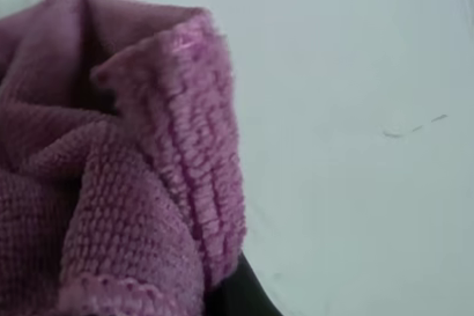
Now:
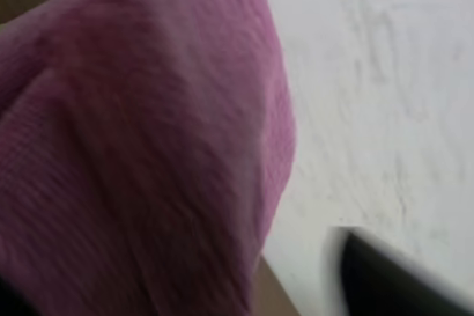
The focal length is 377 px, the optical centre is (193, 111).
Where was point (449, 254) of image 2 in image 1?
[301, 291]
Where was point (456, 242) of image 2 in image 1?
[300, 279]
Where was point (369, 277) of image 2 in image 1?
on the gripper
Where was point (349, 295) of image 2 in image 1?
on the gripper
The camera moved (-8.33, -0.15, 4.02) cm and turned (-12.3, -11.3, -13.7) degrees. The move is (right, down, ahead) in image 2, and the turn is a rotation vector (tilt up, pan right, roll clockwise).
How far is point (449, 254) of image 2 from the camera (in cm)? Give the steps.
Match in image 1: (301, 291)
Lens distortion: small
Corrected for the turn = (301, 291) rotated by (12.3, 11.3, 13.7) degrees = (337, 236)
Parallax in x = 337 - 449 = -112 px
Pixels from centre = 337 - 193 = 144 px
Depth = (focal length * move right - pixels from centre * move ahead) / parallax = (377 * (-8.33) - 144 * 4.02) / (-112) = (-3140.41 - 578.88) / (-112) = -3719.29 / (-112) = 33.2 cm
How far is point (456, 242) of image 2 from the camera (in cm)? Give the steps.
Match in image 1: (300, 279)
Lens distortion: small
Corrected for the turn = (300, 279) rotated by (12.3, 11.3, 13.7) degrees = (339, 226)
Parallax in x = 339 - 456 = -117 px
Pixels from centre = 339 - 193 = 146 px
Depth = (focal length * move right - pixels from centre * move ahead) / parallax = (377 * (-8.33) - 146 * 4.02) / (-117) = (-3140.41 - 586.92) / (-117) = -3727.33 / (-117) = 31.9 cm
